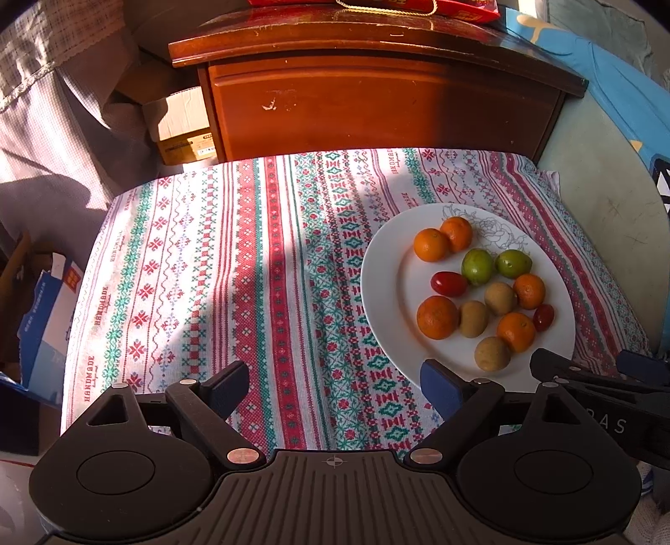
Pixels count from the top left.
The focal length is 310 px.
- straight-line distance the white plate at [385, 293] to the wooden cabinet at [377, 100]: 22.1 centimeters
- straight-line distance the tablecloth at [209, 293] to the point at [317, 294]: 9.0 centimeters
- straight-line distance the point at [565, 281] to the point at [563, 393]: 25.7 centimeters
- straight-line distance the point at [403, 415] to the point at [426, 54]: 32.9 centimeters
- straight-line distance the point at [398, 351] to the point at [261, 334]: 10.4 centimeters
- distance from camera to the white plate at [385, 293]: 24.2 centimeters
